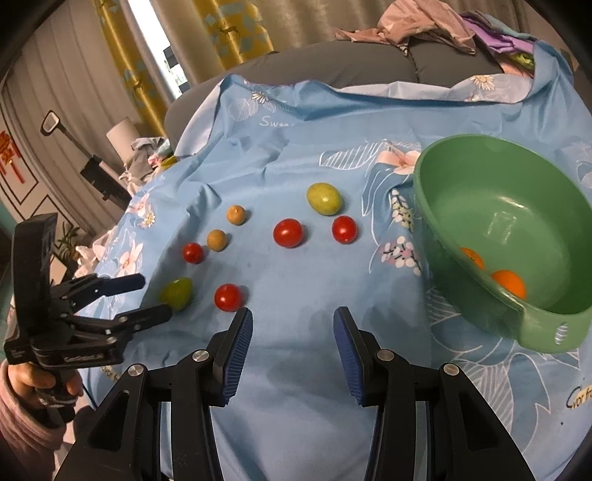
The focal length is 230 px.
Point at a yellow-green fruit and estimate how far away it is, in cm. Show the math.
Location: (323, 197)
Edges: (313, 209), (335, 188)
Apparent size = √((335 − 313)² + (209 − 188)²) = 30 px
Physical size ≈ 3.4 cm
Depth = focal length × physical size / apparent size = 230 × 3.4 / 30 = 26.1 cm
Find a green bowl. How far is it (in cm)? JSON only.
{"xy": [481, 179], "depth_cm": 18.5}
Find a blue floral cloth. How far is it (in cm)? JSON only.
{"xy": [259, 144], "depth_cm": 38.5}
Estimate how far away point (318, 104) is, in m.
0.455
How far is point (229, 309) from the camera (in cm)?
20.8
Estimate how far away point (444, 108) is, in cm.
36.2
